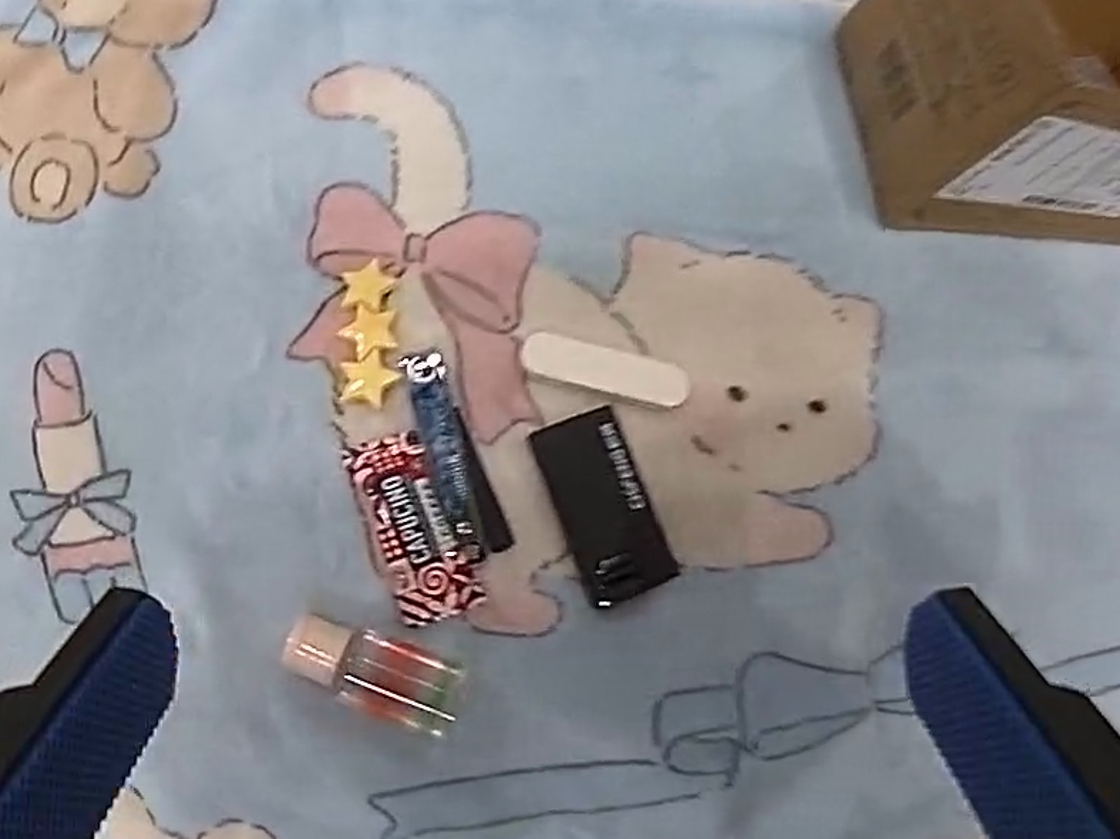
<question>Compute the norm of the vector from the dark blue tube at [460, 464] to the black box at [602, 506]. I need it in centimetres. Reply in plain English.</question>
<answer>Looks like 4.7 centimetres.</answer>
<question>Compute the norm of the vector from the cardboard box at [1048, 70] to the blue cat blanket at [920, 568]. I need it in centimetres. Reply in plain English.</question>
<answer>18.3 centimetres or so.</answer>
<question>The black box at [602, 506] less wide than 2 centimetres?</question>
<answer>Nope</answer>
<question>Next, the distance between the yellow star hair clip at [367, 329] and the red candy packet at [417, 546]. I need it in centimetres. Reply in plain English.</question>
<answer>Somewhere around 7.2 centimetres.</answer>
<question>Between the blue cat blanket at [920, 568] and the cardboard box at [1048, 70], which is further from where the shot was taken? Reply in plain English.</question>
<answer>The blue cat blanket sits farther back.</answer>
